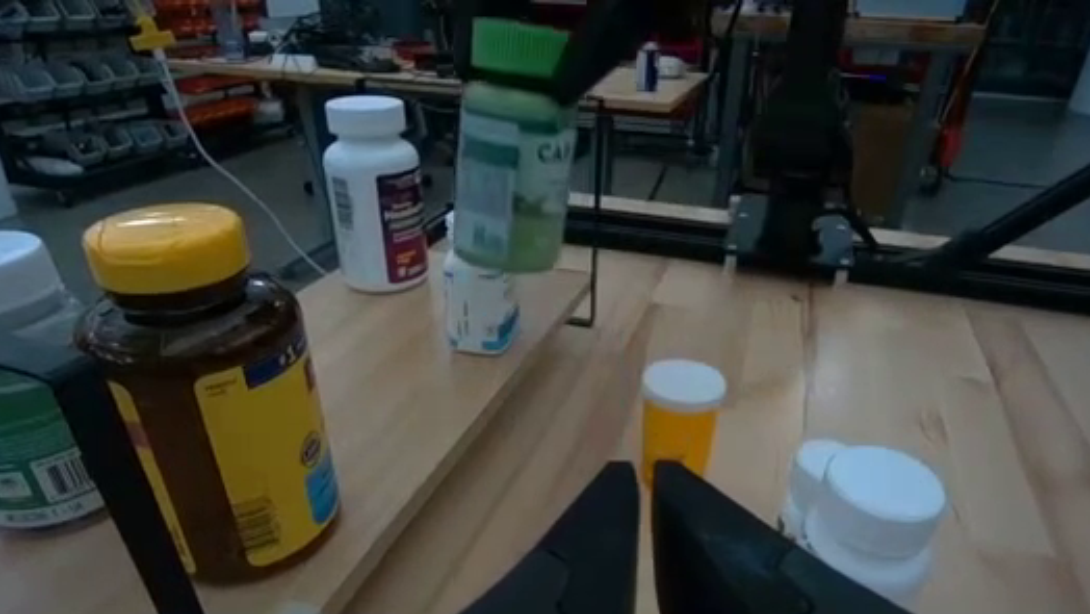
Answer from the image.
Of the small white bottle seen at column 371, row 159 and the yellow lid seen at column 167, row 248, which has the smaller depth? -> The yellow lid is in front.
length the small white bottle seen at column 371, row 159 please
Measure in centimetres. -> It comes to about 13.2 centimetres.
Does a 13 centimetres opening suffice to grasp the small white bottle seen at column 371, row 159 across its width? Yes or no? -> yes
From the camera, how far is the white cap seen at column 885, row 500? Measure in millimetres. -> Close to 248 millimetres.
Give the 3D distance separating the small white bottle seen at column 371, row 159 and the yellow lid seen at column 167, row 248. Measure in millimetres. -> Best guess: 262 millimetres.
